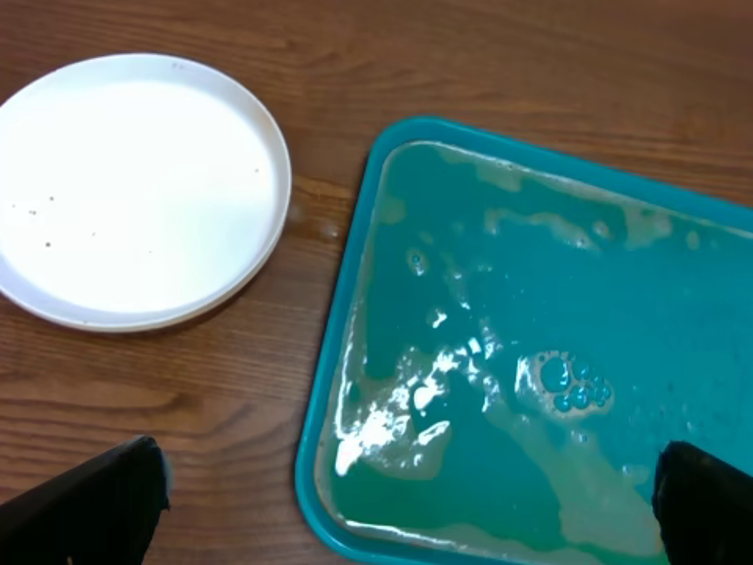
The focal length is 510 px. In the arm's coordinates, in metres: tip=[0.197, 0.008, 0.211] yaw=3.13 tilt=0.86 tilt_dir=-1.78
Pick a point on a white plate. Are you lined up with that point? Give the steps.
White plate: at (123, 182)
Where the gripper would land if it went straight down: (323, 478)
Error right in the picture ≈ -0.142 m
Error up in the picture ≈ 0.177 m
Picture right, in the arm's axes = (cos(yaw), sin(yaw)) = (cos(3.13), sin(3.13)) = (-1.000, 0.012)
Picture up, in the arm's axes = (-sin(yaw), cos(yaw)) = (-0.012, -1.000)
Move = error right · picture right + error up · picture up = -0.142 · (-1.000, 0.012) + 0.177 · (-0.012, -1.000) = (0.140, -0.179) m
New position = tip + move = (0.197, 0.008) + (0.140, -0.179) = (0.337, -0.171) m
Length of the move = √(0.140² + (-0.179)²) = 0.227 m
Lined up (within 0.02 m)? 0.227 ≥ 0.02, so no
